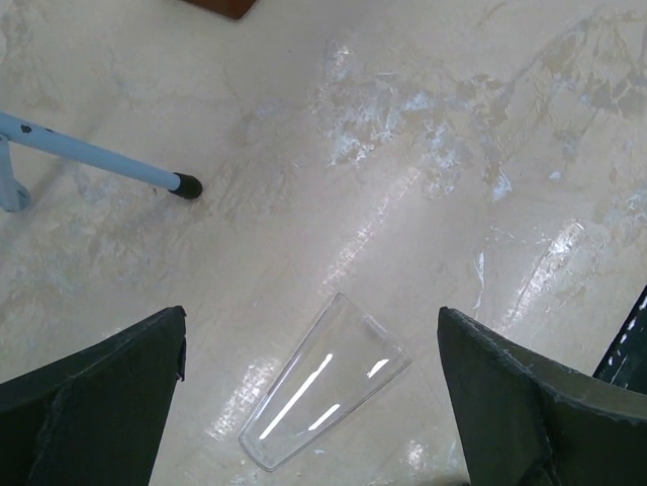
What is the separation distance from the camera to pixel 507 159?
36.6 centimetres

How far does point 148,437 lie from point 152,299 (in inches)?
10.09

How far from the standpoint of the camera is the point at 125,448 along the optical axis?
105 millimetres

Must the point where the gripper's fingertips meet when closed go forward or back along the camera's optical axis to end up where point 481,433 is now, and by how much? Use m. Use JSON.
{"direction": "back", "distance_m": 0.043}

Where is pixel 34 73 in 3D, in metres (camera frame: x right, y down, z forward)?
(-0.260, -0.153, 0.394)

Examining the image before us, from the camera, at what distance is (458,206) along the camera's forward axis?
361mm

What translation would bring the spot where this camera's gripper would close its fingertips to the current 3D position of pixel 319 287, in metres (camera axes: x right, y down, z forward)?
(0.002, 0.010, 0.206)

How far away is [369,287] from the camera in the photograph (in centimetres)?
35.2

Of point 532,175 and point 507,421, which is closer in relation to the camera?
point 507,421

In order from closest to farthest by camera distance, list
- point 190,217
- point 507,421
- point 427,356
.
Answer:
point 507,421 < point 427,356 < point 190,217

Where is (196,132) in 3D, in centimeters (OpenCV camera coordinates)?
(-11.0, -9.6, 38.0)

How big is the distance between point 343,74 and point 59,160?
0.259 metres

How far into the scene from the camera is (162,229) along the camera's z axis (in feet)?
1.202

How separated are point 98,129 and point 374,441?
1.149ft

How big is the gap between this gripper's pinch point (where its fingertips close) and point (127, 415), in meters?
0.063

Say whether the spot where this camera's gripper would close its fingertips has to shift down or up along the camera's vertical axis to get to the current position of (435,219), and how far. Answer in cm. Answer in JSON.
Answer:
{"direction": "up", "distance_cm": 4.5}

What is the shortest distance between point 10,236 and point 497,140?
16.64 inches

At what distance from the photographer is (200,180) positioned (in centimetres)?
37.2

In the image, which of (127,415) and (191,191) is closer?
(127,415)

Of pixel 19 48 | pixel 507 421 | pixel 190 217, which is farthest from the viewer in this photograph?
pixel 19 48

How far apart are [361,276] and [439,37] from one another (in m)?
0.226

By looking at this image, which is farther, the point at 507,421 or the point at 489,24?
the point at 489,24

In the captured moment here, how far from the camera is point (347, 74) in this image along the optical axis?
38.4cm

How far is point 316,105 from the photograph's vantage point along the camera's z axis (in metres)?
0.380

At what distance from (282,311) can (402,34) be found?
26.6cm

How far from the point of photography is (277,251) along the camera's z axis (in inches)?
14.16

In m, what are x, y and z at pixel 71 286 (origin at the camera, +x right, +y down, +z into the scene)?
(-0.208, 0.036, 0.361)
